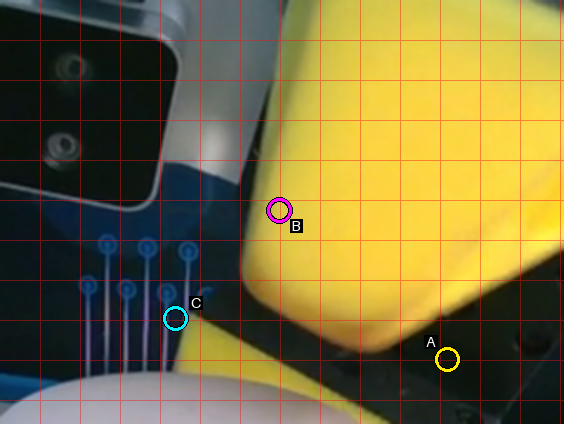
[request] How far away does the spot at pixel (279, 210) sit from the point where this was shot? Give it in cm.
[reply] 8.2 cm
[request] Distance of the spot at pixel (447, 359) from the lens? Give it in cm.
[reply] 16.5 cm
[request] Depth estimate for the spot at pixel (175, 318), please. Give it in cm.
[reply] 71.5 cm
